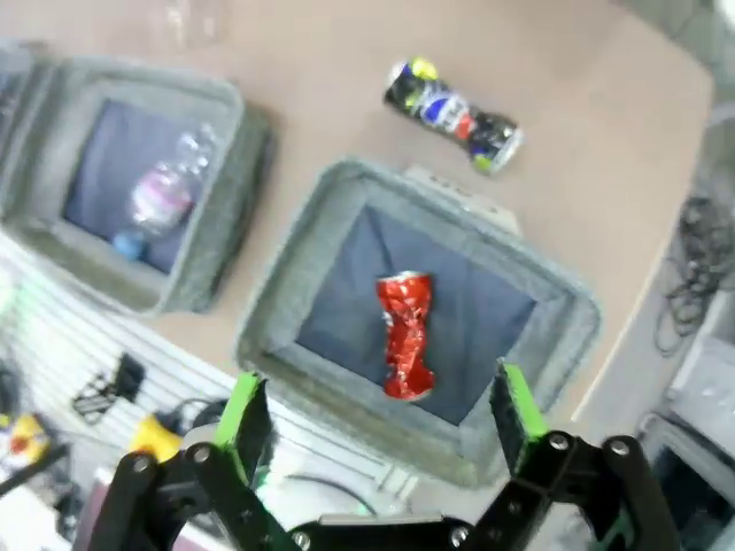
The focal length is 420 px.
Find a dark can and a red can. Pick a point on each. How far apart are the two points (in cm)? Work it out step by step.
Dark can: at (490, 137), depth ≈ 34.9 cm
Red can: at (404, 293), depth ≈ 37.1 cm
Difference across the image ≈ 16.0 cm
Depth difference = 37.1 − 34.9 = 2.2 cm
Total distance = √(difference across the image² + depth difference²) = √(16.0² + 2.2²) = 16.2 cm
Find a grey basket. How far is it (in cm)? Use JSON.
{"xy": [461, 454], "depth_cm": 42.6}
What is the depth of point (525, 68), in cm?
38.4
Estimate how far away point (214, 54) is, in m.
0.410
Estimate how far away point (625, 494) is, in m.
0.078
